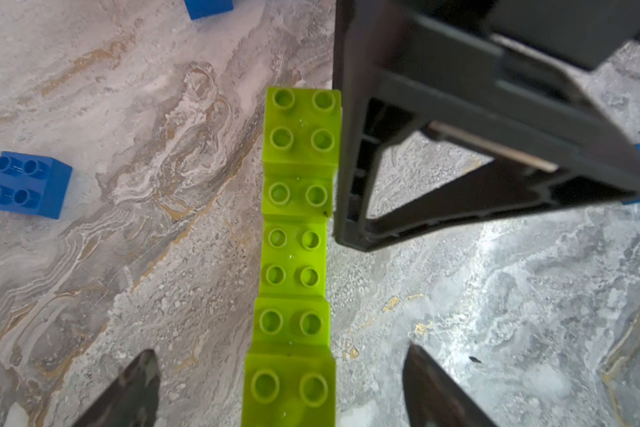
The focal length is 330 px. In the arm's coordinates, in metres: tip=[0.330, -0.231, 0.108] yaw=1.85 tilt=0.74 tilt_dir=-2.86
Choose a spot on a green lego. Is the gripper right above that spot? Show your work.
Green lego: at (296, 268)
Spot straight below the gripper: (283, 344)
Gap right in the image ~ 0.006 m
Gap up in the image ~ 0.024 m
Image right, in the arm's axes = (cos(yaw), sin(yaw)) = (cos(1.85), sin(1.85)) = (-0.276, 0.961)
Image up, in the arm's axes = (-sin(yaw), cos(yaw)) = (-0.961, -0.276)
Move = gap right * image right + gap up * image up = 0.006 * (-0.276, 0.961) + 0.024 * (-0.961, -0.276) = (-0.025, -0.001) m
Target = tip + move = (0.330, -0.231) + (-0.025, -0.001) = (0.305, -0.232) m
Distance to move = sqrt((-0.025)**2 + (-0.001)**2) = 0.025 m
Lined up (within 0.02 m)? 0.025 >= 0.02, so no
